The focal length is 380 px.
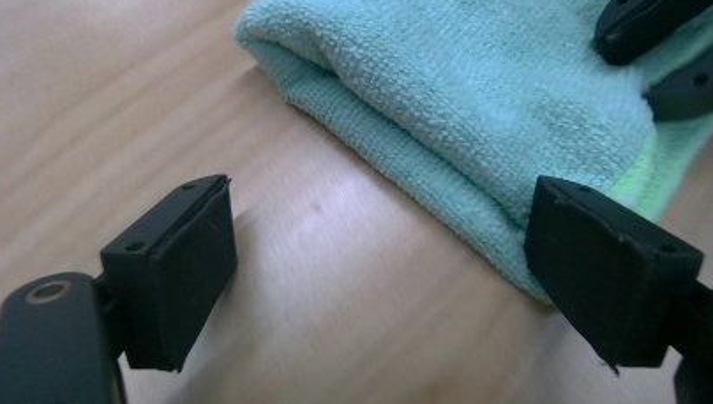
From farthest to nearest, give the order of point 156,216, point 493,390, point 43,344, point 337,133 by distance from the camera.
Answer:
point 337,133 > point 493,390 > point 156,216 > point 43,344

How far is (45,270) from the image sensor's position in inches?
3.87

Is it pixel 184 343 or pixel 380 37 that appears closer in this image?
pixel 184 343

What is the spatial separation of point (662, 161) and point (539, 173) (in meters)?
0.04

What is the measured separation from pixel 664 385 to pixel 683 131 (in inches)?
2.81

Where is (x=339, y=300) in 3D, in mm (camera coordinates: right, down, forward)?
(-4, 26, 99)

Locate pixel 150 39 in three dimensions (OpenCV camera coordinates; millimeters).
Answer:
(-70, -55, 129)

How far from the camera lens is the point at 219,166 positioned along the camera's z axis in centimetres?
11.2

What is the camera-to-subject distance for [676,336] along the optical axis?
0.06 meters

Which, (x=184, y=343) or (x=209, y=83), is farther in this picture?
(x=209, y=83)

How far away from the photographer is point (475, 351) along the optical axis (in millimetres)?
96

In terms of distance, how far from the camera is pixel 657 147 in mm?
105

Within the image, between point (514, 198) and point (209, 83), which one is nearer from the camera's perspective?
point (514, 198)

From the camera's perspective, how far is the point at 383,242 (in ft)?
0.35

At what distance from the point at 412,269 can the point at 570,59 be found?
2.97 inches

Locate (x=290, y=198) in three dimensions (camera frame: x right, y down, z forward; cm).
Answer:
(-1.9, -0.1, 10.9)

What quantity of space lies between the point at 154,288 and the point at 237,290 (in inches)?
1.48

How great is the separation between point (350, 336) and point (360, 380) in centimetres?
1.0

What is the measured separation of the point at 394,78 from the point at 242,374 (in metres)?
0.08

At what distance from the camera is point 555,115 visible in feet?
0.31

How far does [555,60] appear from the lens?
0.11 metres

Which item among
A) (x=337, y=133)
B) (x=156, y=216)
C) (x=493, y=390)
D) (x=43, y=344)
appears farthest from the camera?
(x=337, y=133)

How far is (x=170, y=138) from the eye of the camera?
4.52 inches
